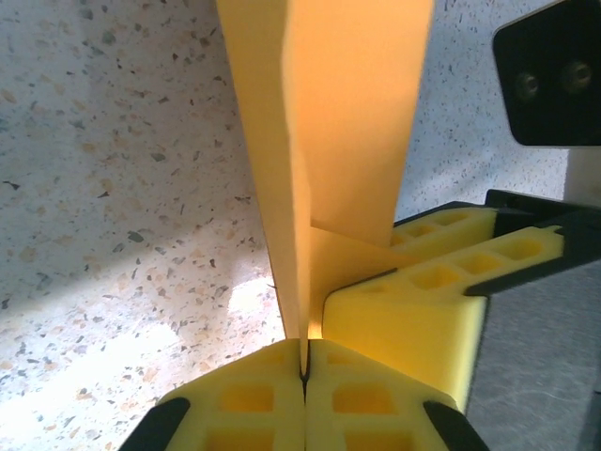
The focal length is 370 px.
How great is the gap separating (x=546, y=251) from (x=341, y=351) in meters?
0.054

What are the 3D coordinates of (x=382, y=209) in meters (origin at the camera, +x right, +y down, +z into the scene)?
(0.024, -0.005, 0.107)

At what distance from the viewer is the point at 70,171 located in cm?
10.2

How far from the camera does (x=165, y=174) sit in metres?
0.119

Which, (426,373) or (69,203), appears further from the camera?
(69,203)

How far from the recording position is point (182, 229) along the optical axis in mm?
126

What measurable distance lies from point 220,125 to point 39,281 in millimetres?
73

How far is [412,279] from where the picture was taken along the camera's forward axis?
3.65 inches

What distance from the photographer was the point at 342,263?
10.3cm

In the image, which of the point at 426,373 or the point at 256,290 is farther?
the point at 256,290

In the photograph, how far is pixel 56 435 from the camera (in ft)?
0.366

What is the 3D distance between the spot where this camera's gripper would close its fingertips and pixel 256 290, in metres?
0.060

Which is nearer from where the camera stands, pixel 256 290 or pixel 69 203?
pixel 69 203

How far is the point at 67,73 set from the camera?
0.321ft

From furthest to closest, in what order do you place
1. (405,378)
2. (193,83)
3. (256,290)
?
(256,290)
(193,83)
(405,378)

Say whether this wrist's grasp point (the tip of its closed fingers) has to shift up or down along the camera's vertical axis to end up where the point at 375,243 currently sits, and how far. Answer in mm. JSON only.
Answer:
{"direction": "up", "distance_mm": 29}

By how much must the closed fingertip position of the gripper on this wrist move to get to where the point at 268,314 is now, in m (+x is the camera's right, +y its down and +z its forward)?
(-0.015, 0.004, 0.062)

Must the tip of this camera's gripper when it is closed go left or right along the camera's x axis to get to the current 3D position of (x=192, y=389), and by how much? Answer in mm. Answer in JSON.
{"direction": "left", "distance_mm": 21}

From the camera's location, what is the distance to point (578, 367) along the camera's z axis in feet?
0.269

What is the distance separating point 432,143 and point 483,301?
154 mm

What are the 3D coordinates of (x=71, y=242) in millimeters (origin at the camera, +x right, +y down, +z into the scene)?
(-66, 5, 105)

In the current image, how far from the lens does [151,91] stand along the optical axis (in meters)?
0.112

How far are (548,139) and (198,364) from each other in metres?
0.147

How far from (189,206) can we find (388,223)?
0.067 meters

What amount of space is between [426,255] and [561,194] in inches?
13.43

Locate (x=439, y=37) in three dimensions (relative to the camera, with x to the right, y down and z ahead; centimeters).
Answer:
(7.5, -10.2, 19.6)

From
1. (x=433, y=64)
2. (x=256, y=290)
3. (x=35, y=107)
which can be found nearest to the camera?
(x=35, y=107)
